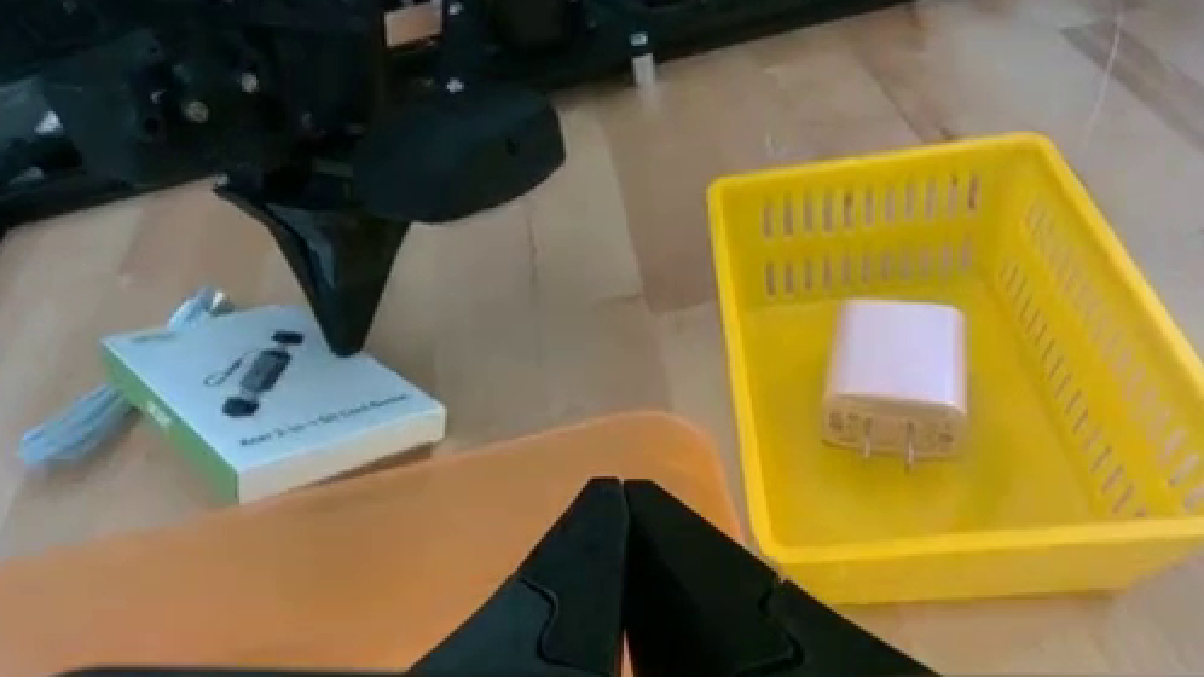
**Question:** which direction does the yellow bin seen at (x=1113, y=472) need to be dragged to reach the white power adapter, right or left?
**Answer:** Left

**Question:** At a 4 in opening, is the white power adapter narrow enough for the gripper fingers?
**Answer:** Yes

